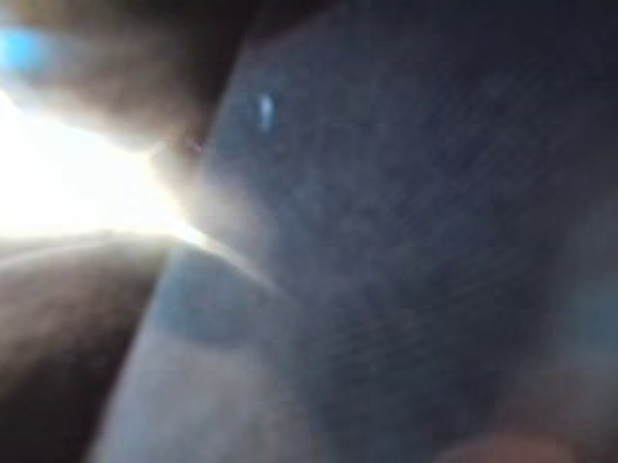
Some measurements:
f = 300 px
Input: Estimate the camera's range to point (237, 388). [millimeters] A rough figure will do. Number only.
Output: 84
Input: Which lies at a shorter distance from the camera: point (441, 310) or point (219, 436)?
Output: point (441, 310)
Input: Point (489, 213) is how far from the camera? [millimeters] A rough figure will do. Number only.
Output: 69
